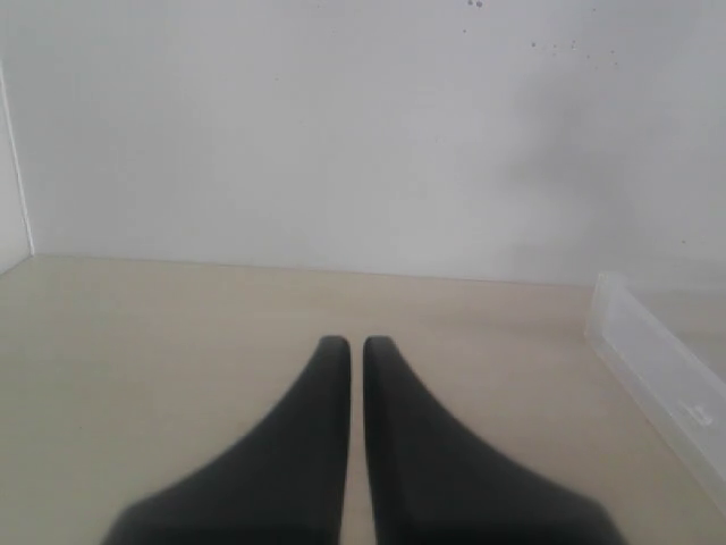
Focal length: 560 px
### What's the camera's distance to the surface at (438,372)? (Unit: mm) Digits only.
480

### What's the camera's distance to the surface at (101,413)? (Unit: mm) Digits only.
420

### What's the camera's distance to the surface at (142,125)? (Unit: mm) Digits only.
606

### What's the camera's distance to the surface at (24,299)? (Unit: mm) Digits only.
581

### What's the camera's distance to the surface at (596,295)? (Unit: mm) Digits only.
601

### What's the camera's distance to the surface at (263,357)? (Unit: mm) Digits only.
493

